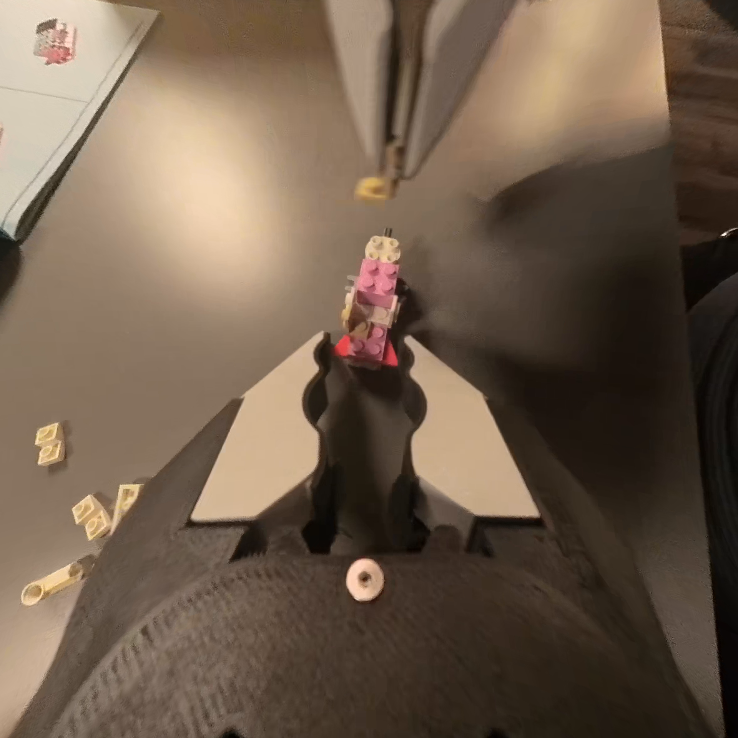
Of the open booklet near <60, 100> and the surface at <700, 31>, nearest the camera position is the open booklet near <60, 100>.
From the camera's viewpoint, the closer of the surface at <87, 253> and the surface at <273, 404> is the surface at <273, 404>.
The surface at <680, 655> is at a depth of 121mm.
The estimated depth of the surface at <653, 158> from the camera is 195mm.
Taking depth into account, the open booklet near <60, 100> and the surface at <680, 655> are 428mm apart.
The surface at <604, 321> has a depth from the camera of 162mm.
